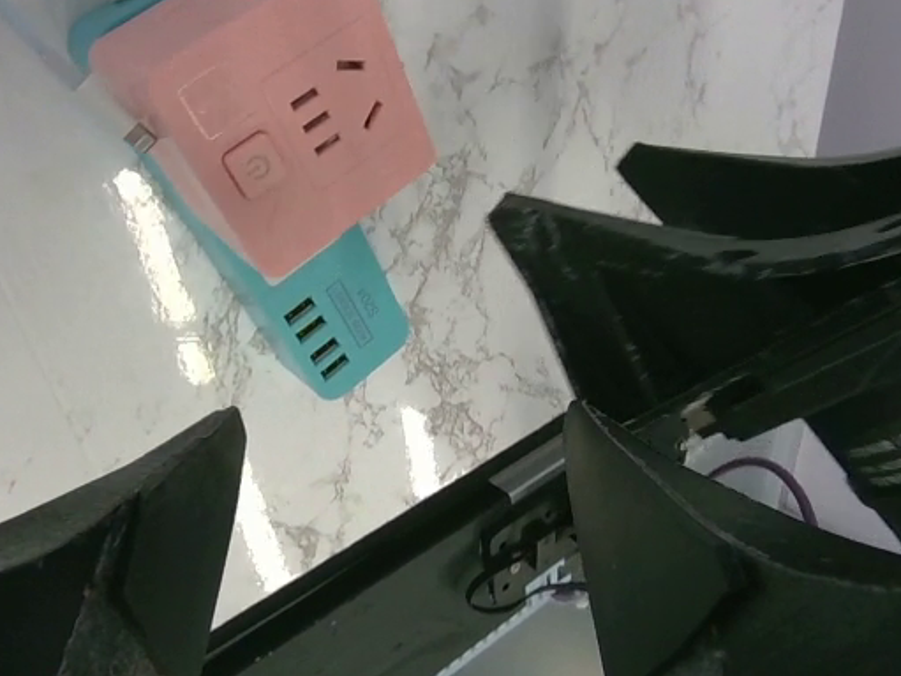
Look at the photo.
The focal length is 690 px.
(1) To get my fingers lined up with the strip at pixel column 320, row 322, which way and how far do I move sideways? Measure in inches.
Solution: 1.3 inches to the left
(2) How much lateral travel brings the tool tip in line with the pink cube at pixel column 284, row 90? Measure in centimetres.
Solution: 2.7 centimetres to the left
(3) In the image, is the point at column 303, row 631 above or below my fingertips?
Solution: below
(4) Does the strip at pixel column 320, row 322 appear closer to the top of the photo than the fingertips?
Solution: yes
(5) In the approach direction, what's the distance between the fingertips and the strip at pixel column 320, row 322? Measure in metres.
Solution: 0.096 metres
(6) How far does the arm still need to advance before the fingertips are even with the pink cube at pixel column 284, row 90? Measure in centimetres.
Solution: 6.6 centimetres
